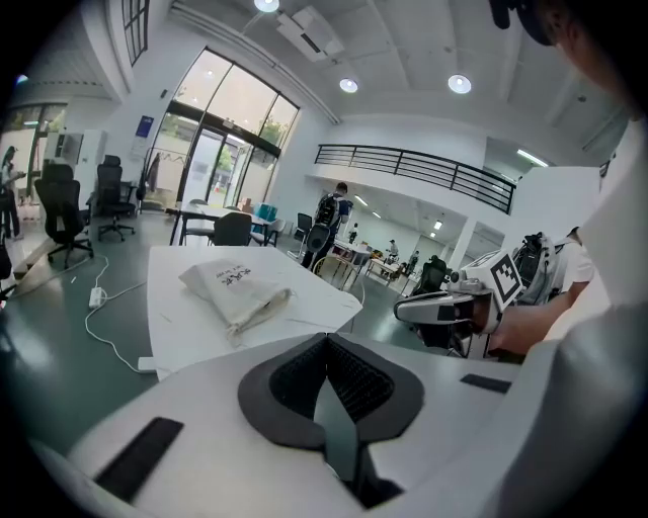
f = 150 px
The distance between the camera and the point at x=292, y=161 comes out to 15.5 ft.
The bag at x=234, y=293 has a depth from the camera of 1.3 ft.
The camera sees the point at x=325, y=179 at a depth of 17.3 ft.
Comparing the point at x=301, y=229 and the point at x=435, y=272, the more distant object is the point at x=301, y=229.
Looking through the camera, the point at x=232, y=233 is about 5.0 ft away.
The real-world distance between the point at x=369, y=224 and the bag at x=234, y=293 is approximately 20.9 ft.
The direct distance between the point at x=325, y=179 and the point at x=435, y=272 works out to 15.6 ft.
